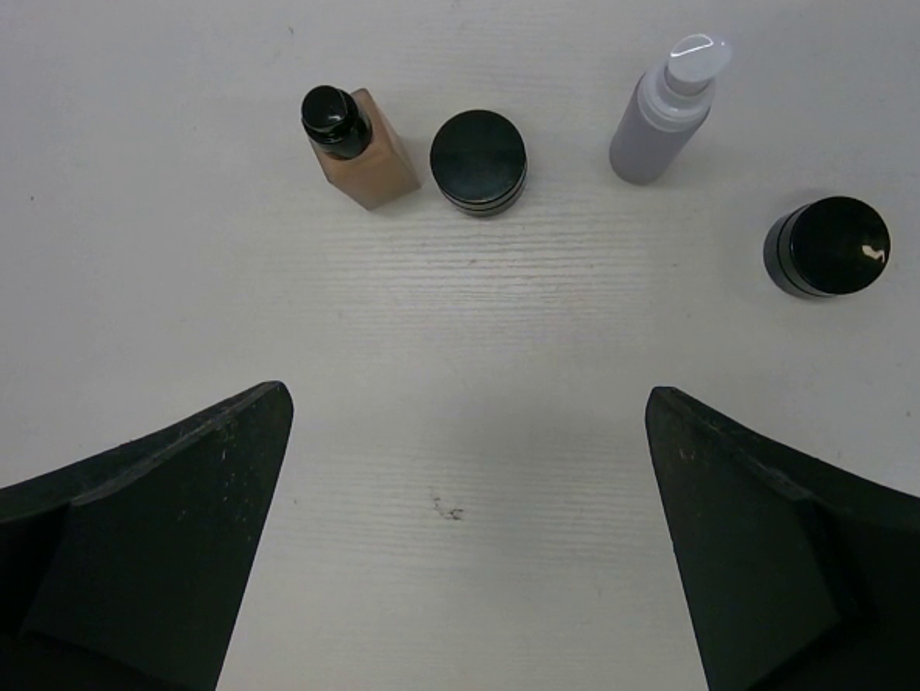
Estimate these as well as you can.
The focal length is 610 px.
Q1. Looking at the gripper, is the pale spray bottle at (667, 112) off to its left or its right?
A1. right

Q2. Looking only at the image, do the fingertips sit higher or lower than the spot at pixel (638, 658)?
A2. higher

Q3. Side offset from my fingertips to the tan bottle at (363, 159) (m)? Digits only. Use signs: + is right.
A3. -0.047

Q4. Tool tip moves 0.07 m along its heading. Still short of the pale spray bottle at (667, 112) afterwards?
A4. yes

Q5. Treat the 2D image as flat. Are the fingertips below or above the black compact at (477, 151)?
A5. below

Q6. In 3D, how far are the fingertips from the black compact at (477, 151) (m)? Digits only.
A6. 0.162

